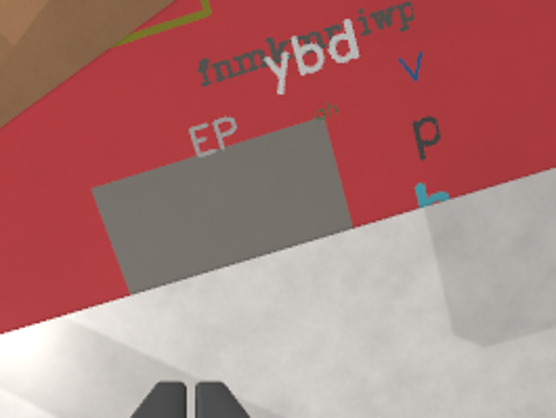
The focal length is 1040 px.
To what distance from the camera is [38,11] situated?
35.6 centimetres

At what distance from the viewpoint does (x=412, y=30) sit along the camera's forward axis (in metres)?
0.372

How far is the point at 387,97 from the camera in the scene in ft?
1.245

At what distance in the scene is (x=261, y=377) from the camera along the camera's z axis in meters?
1.112

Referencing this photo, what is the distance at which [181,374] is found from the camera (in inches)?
43.39

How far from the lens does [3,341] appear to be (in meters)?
1.068
